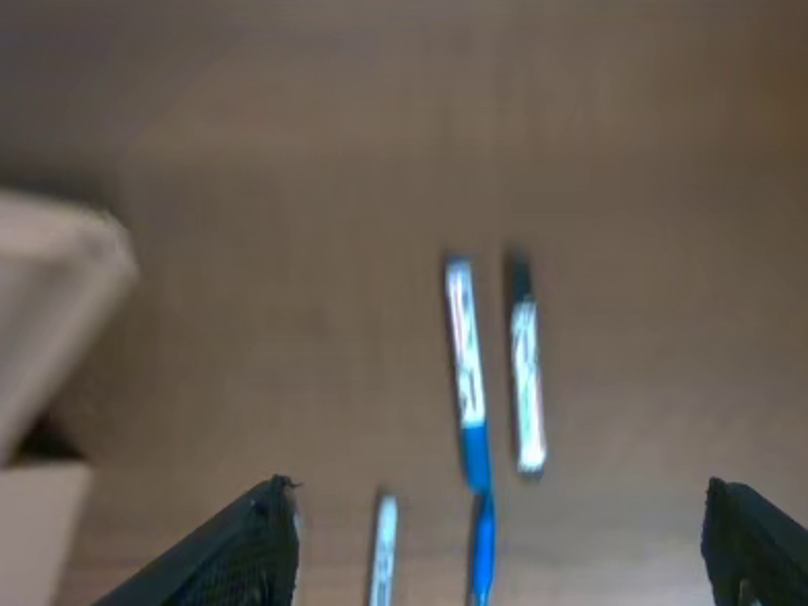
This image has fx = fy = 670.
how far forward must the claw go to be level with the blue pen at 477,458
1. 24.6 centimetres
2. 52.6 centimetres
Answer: 1
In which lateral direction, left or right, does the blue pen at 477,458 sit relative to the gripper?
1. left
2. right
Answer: 1
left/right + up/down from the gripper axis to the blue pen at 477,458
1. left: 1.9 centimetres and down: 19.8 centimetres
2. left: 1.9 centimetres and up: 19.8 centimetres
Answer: 1
